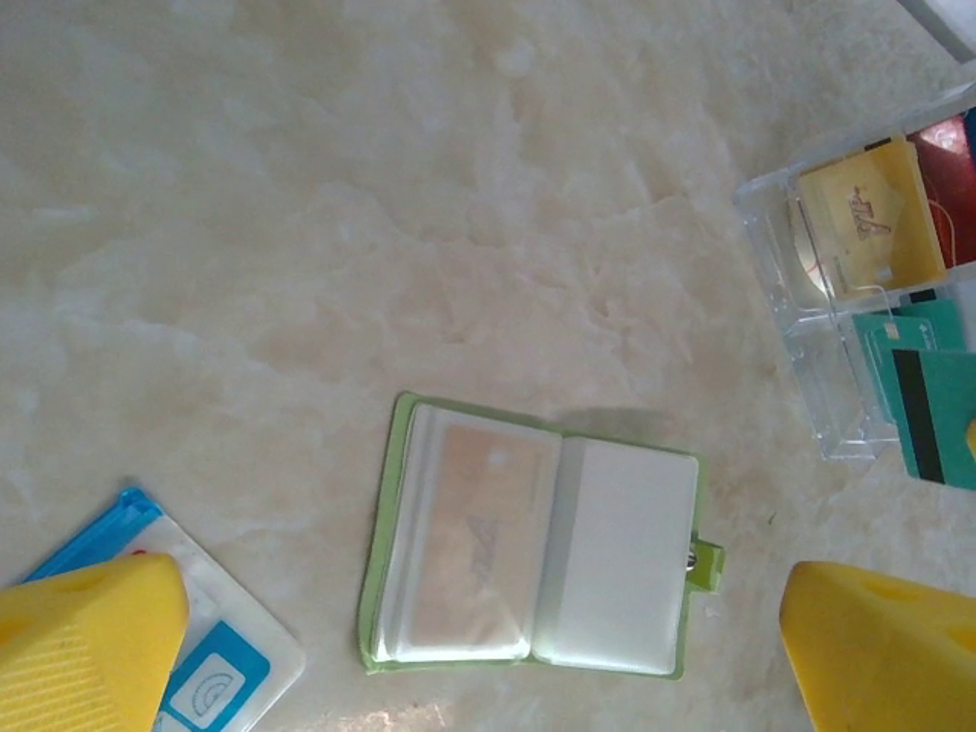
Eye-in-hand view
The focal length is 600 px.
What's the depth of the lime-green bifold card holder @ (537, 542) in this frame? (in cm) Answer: approximately 26.5 cm
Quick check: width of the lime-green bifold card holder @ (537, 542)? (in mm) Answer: approximately 103 mm
